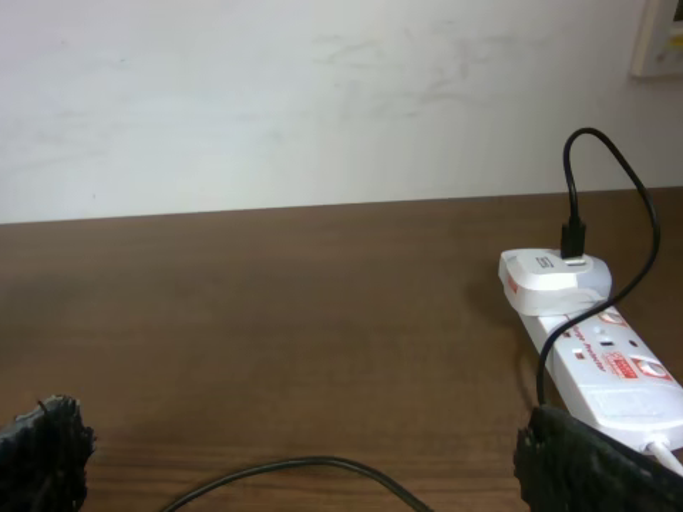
The photo places the strip @ (604, 369) at a depth of 311 mm.
The photo places the point at (212, 421) at a depth of 314 mm.
The photo places the point at (191, 417) at a depth of 318 mm.
